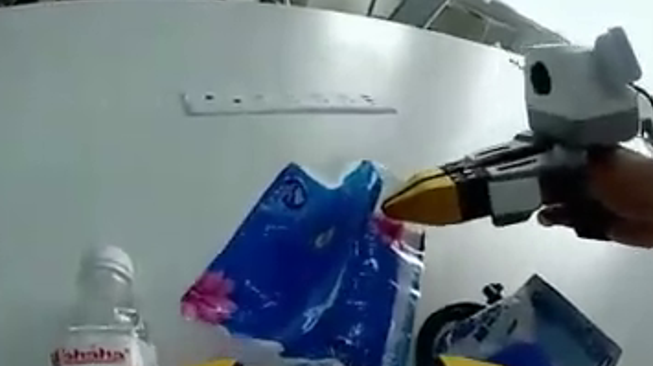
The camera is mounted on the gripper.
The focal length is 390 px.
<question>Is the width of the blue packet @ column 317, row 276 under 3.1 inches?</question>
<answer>no</answer>
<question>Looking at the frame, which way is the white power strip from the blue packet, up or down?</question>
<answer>up</answer>
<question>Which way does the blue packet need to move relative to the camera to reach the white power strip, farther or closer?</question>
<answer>farther</answer>
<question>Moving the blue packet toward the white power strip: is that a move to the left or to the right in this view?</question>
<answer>left</answer>
